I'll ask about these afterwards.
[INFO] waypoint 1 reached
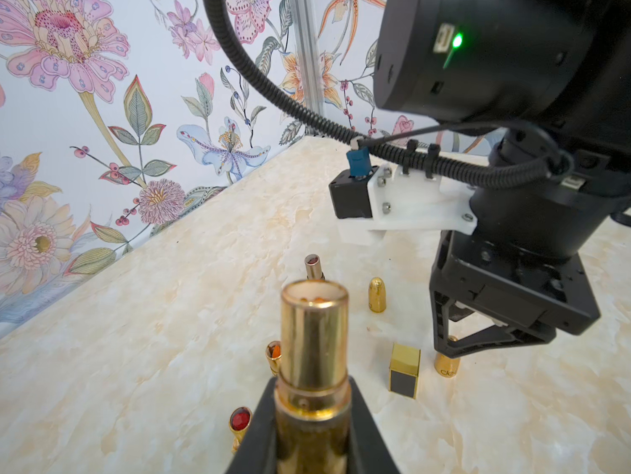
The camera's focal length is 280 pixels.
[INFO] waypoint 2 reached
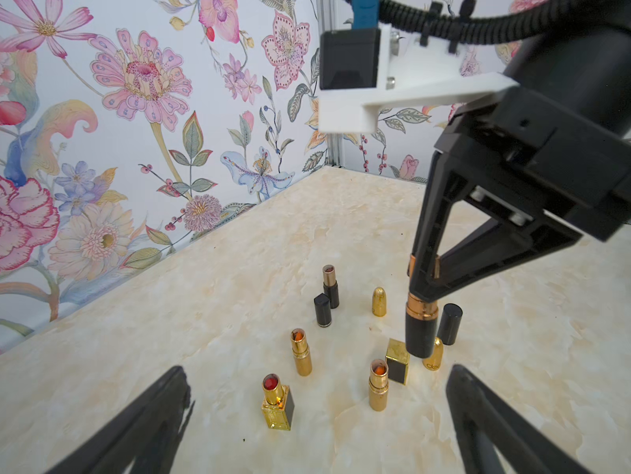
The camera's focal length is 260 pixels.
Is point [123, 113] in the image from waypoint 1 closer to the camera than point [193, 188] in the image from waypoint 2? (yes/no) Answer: Yes.
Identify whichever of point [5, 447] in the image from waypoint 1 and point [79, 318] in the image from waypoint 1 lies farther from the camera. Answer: Point [79, 318] in the image from waypoint 1.
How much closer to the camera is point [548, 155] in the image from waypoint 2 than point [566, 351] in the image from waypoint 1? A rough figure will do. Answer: 7 in.
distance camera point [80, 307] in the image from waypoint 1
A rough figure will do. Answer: About 16 in.
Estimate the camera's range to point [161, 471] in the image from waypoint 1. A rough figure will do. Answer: About 9 in.
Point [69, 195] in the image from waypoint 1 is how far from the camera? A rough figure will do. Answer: About 17 in.
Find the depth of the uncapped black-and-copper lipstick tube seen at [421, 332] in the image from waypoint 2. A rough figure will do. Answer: About 6 in.
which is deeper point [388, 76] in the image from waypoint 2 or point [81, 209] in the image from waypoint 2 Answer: Point [81, 209] in the image from waypoint 2.
